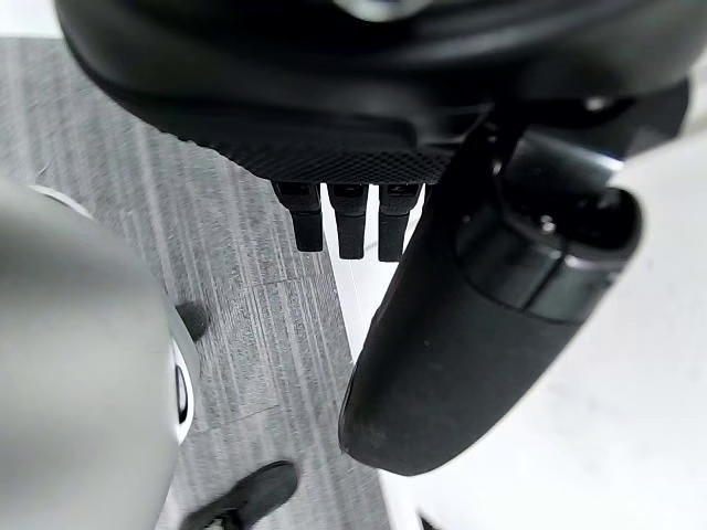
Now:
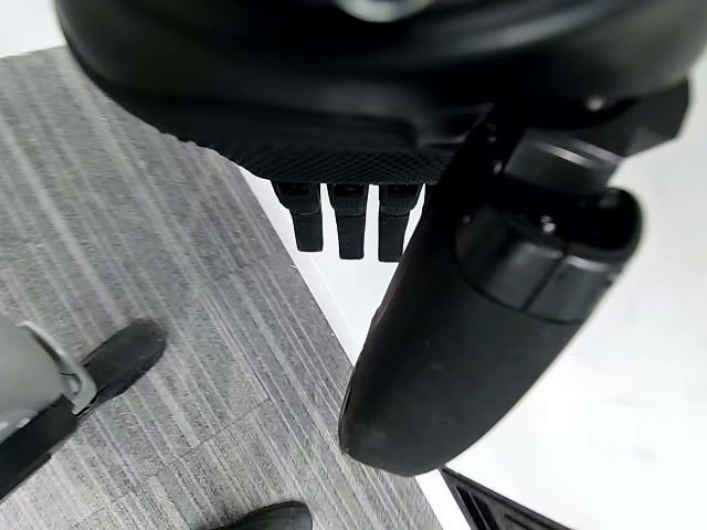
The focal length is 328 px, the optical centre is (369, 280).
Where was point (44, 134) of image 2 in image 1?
hidden
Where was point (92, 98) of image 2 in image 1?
hidden
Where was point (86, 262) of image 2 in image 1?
[161, 240]
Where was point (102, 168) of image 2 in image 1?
[197, 161]
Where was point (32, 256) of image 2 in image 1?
[117, 223]
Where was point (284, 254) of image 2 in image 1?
[328, 276]
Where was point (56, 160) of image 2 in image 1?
[161, 145]
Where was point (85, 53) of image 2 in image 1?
on the gripper
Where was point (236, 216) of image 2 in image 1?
hidden
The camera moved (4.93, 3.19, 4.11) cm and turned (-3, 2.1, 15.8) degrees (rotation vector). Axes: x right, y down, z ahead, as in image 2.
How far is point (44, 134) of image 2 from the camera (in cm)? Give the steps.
Same point in image 1: hidden, so can't triangulate
Depth by eye ~ 49.1 cm
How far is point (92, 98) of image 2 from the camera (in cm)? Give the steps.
Same point in image 1: hidden, so can't triangulate
Depth by eye ~ 52.5 cm
